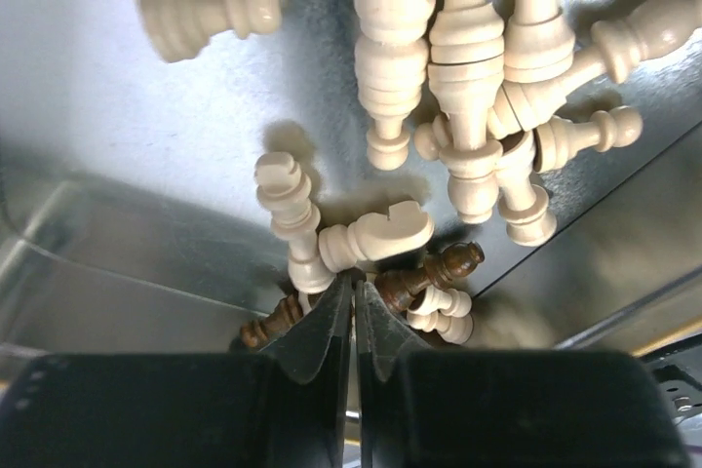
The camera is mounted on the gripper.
The straight-line distance between the gripper tips and the pale pawn at pixel (612, 131) is 4 inches.
